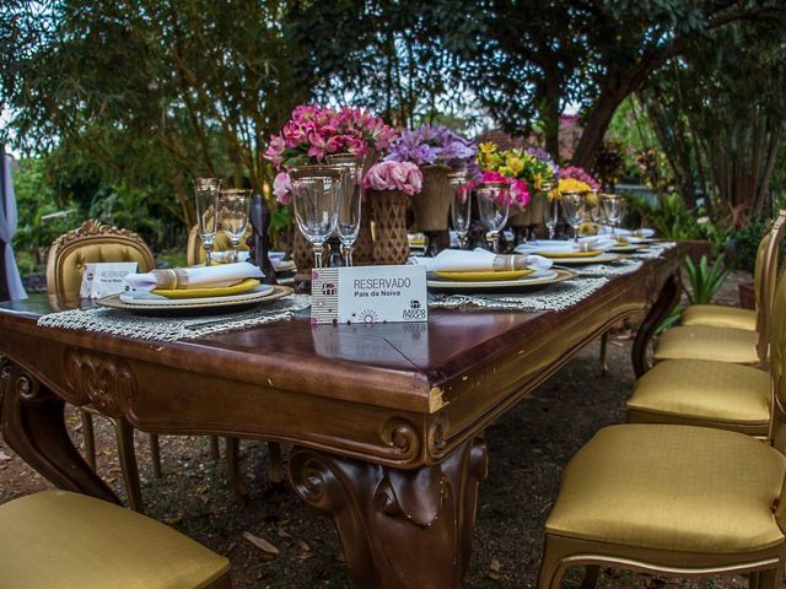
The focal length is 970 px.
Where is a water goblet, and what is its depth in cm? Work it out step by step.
Location: (348, 200)
Endpoints: (348, 153), (349, 265)
Apparent size = sqrt((349 - 348)**2 + (265 - 153)**2) = 112 px
Real size ~ 19.3 cm
Depth = focal length * real size / apparent size = 970 * 19.3 / 112 = 167.2 cm
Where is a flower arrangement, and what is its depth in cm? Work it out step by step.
Location: (324, 139)
Endpoints: (265, 157), (381, 119)
Apparent size = sqrt((381 - 265)**2 + (157 - 119)**2) = 122 px
Real size ~ 23.0 cm
Depth = focal length * real size / apparent size = 970 * 23.0 / 122 = 182.9 cm
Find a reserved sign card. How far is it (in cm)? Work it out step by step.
Location: (369, 295)
Endpoints: (311, 295), (425, 293)
Apparent size = sqrt((425 - 311)**2 + (295 - 293)**2) = 114 px
Real size ~ 17.2 cm
Depth = focal length * real size / apparent size = 970 * 17.2 / 114 = 146.4 cm
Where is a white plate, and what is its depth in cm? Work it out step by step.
Location: (192, 301)
Endpoints: (98, 302), (272, 293)
Apparent size = sqrt((272 - 98)**2 + (302 - 293)**2) = 174 px
Real size ~ 28.5 cm
Depth = focal length * real size / apparent size = 970 * 28.5 / 174 = 158.9 cm
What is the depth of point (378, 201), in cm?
191.0
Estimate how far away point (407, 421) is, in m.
1.19
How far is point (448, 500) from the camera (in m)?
1.25
